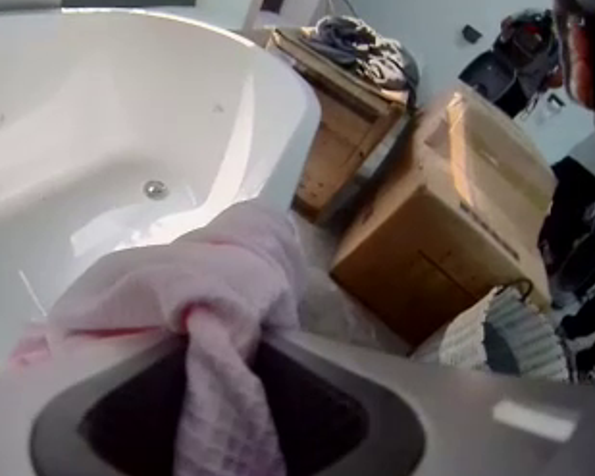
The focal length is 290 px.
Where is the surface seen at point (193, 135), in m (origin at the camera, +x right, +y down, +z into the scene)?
(-0.285, -0.287, 0.742)

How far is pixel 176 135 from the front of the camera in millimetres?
739

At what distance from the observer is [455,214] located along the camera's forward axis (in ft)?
2.284

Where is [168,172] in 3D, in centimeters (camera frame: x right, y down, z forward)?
(-37.0, -18.8, 76.8)

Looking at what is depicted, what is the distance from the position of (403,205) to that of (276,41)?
609 millimetres

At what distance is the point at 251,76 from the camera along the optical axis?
0.660m

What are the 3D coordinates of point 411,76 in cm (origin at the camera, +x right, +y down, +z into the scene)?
(45.5, -58.2, 100.2)

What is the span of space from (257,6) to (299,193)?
82.3 centimetres

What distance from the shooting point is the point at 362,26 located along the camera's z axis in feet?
2.782

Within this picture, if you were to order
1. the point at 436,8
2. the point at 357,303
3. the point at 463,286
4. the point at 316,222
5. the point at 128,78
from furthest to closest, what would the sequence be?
the point at 436,8
the point at 316,222
the point at 357,303
the point at 463,286
the point at 128,78

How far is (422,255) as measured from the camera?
778 millimetres

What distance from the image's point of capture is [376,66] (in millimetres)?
873

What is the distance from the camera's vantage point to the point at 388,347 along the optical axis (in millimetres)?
882

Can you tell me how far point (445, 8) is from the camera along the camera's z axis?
2256 millimetres

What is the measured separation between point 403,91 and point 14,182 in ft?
3.915

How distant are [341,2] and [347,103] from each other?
153.6 centimetres

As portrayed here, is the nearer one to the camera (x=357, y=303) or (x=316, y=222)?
(x=357, y=303)

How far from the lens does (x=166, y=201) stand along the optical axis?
0.734m

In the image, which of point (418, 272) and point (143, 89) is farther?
point (418, 272)

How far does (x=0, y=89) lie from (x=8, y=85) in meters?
0.018

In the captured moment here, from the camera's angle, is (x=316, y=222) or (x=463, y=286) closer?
(x=463, y=286)

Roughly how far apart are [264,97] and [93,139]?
18.95 inches

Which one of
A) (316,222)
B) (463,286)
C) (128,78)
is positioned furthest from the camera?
(316,222)
